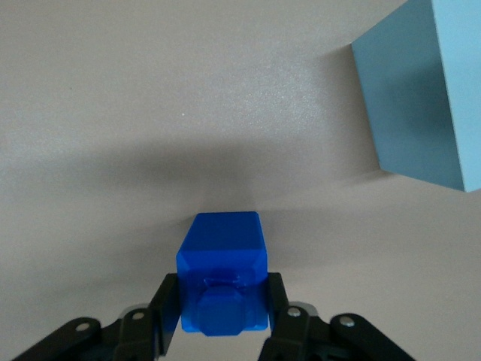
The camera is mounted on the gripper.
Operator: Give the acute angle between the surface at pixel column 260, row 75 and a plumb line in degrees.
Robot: Roughly 90°
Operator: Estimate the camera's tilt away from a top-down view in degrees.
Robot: Roughly 10°
